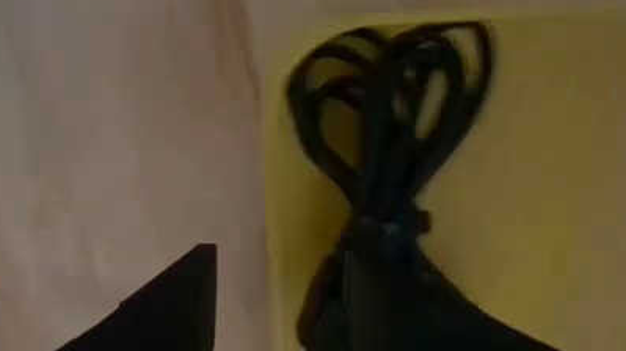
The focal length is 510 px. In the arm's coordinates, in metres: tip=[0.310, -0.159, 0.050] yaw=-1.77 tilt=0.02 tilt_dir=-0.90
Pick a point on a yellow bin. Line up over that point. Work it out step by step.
Yellow bin: at (582, 196)
Where the gripper would land: (272, 183)
Offset right in the picture ≈ 0.105 m
Offset up in the picture ≈ -0.006 m
Picture right, in the arm's axes = (cos(yaw), sin(yaw)) = (cos(-1.77), sin(-1.77)) = (-0.198, -0.980)
Picture up, in the arm's axes = (-sin(yaw), cos(yaw)) = (0.980, -0.198)
Move = offset right * picture right + offset up * picture up = 0.105 * (-0.198, -0.980) + (-0.006) * (0.980, -0.198) = (-0.027, -0.102) m
Goal = tip + move = (0.310, -0.159) + (-0.027, -0.102) = (0.283, -0.261) m
Length of the move = sqrt((-0.027)^2 + (-0.102)^2) = 0.106 m
Lined up to begin with (within 0.02 m)? 0.106 >= 0.02, so no
